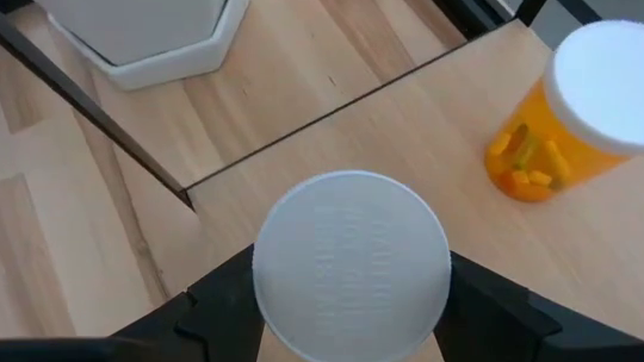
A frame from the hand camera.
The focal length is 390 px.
the surface at (527, 347) depth value - 62 mm.
the shelf seen at (601, 270) depth from viewpoint - 166 mm.
camera-to-bottle seen at (350, 286) distance - 85 mm.
camera range to the surface at (533, 12) - 206 mm.
the shelf seen at (601, 270)–the bottle seen at (350, 286) distance - 140 mm.
estimated depth of the surface at (398, 255) - 86 mm.
